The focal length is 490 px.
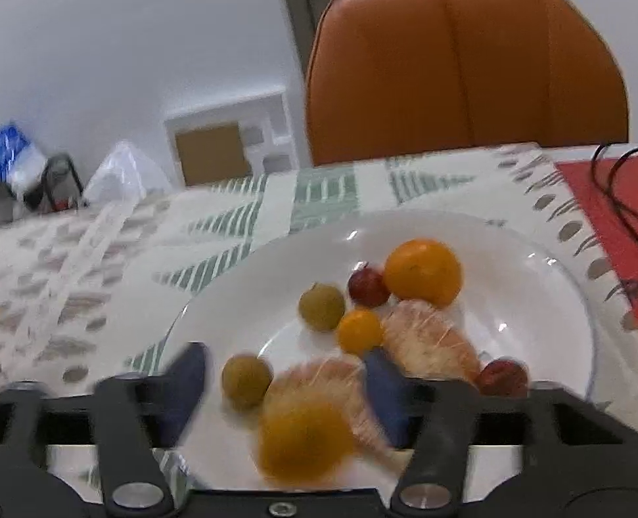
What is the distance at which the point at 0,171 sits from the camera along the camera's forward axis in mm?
1623

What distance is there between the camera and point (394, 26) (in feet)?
2.083

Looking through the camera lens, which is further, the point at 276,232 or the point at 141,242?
the point at 141,242

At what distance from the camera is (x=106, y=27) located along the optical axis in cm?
151.2

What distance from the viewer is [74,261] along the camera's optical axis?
421 mm

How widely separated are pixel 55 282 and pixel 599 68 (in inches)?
28.39

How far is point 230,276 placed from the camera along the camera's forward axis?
0.286 m

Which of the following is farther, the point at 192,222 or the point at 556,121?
the point at 556,121

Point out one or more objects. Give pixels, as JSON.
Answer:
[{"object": "cluttered black wire rack", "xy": [58, 184]}]

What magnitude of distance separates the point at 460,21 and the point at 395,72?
0.451ft

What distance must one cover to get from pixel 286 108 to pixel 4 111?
4.008 feet

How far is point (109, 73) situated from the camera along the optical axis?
1607 mm

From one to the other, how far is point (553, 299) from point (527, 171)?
0.625ft

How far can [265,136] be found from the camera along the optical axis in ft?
5.543

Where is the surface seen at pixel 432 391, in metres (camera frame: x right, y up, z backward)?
(0.023, -0.027, -0.094)

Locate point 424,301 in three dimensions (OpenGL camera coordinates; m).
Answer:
(0.057, -0.023, -0.258)

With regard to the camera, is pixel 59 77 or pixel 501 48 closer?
pixel 501 48

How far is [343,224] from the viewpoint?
0.307 metres
